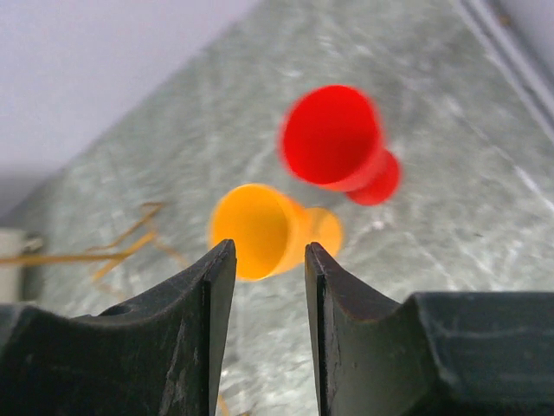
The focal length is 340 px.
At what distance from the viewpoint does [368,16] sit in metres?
0.439

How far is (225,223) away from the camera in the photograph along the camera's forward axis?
1.055 ft

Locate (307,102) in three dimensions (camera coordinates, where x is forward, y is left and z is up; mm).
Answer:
(286, -20, 86)

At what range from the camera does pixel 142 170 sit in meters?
0.590

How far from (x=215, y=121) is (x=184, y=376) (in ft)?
1.618

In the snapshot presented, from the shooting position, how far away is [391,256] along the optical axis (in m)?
0.399

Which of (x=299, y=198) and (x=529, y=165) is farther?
(x=299, y=198)

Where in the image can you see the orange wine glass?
[260, 230]

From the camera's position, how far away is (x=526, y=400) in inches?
1.11

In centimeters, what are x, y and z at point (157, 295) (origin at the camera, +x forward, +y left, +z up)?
(8.7, 3.2, -2.3)

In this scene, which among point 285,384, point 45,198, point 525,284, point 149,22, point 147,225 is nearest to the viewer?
point 525,284

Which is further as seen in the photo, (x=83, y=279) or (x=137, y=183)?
(x=83, y=279)

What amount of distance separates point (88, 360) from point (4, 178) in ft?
2.664

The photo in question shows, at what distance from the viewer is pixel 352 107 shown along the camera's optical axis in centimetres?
28.1

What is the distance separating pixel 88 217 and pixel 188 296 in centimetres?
65.3

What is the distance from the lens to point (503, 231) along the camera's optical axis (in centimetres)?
35.3

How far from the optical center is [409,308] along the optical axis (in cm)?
3.8

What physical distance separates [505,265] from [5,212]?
0.958m
